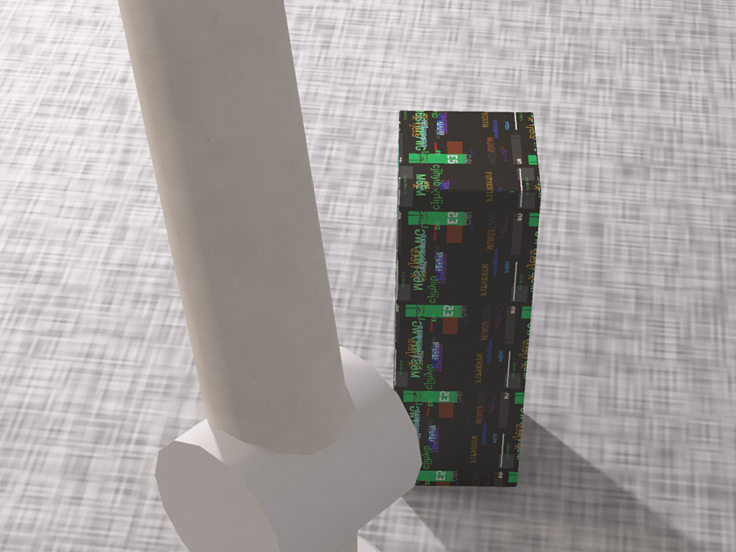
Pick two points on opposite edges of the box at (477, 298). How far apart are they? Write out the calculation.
Real span ≈ 7.3 cm
Endpoints: (394, 297), (532, 300)
Span in pixels = √((532 − 394)² + (300 − 297)²) = 138 px
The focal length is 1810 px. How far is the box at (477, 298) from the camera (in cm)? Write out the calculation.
Depth = focal length × real span / span in pixels = 1810 × 7.3 / 138 = 95.7 cm
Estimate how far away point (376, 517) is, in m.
1.025
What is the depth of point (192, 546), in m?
0.880
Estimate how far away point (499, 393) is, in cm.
99.8
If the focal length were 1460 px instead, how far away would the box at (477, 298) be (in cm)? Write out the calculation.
Depth = focal length × real span / span in pixels = 1460 × 7.3 / 138 = 77.2 cm
